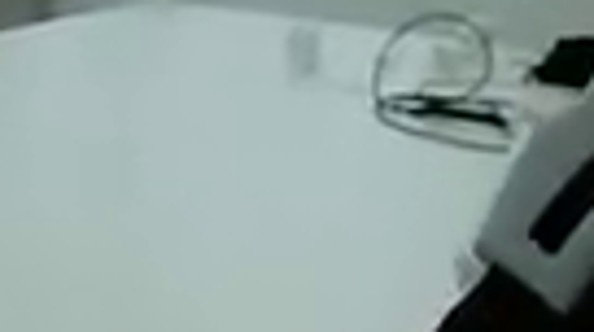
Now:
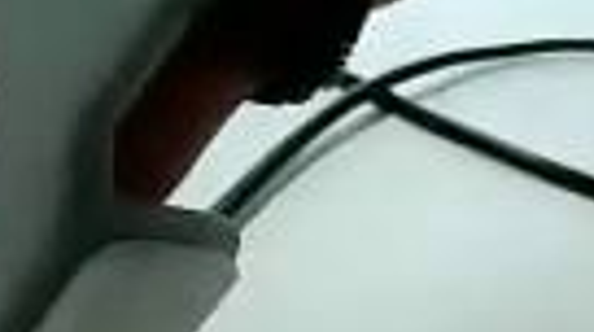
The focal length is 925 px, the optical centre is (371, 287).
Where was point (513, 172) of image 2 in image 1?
out of view
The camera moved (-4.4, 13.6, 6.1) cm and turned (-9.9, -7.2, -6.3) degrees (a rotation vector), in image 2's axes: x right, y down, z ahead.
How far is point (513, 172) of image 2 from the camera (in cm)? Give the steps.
Match in image 1: out of view, so can't triangulate
Estimated depth ≈ 29.6 cm
